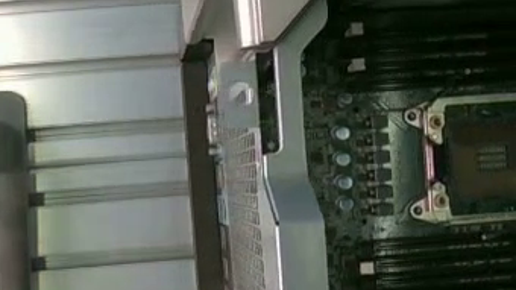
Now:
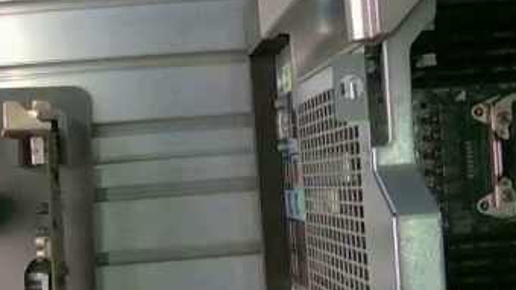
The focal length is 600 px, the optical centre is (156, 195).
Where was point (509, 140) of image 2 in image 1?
[442, 145]
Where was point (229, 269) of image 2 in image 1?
[164, 273]
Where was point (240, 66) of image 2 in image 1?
[175, 70]
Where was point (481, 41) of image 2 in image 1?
[414, 46]
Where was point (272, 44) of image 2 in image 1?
[199, 49]
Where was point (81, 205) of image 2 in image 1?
[16, 210]
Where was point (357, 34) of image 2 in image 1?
[245, 41]
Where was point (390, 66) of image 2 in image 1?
[281, 73]
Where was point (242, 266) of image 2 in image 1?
[176, 270]
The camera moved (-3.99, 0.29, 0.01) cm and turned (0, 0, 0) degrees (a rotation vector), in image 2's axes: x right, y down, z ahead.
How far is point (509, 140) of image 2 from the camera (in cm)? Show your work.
Same point in image 1: (442, 145)
Lens distortion: small
With the camera's turn undone = (442, 145) rotated by (0, 0, 0) degrees = (442, 145)
Parallax in x = 442 - 509 = -67 px
Pixels from centre = 442 - 156 = 286 px
Depth = (focal length * move right - pixels from centre * move ahead) / parallax = (600 * (-3.99) - 286 * 0.01) / (-67) = (-2394 - 2.86) / (-67) = -2396.86 / (-67) = 35.8 cm
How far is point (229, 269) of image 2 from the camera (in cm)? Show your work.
Same point in image 1: (164, 273)
Lens distortion: small
With the camera's turn undone = (164, 273) rotated by (0, 0, 0) degrees = (164, 273)
Parallax in x = 164 - 229 = -65 px
Pixels from centre = 164 - 156 = 8 px
Depth = (focal length * move right - pixels from centre * move ahead) / parallax = (600 * (-3.99) - 8 * 0.01) / (-65) = (-2394 - 0.08) / (-65) = -2394.08 / (-65) = 36.8 cm
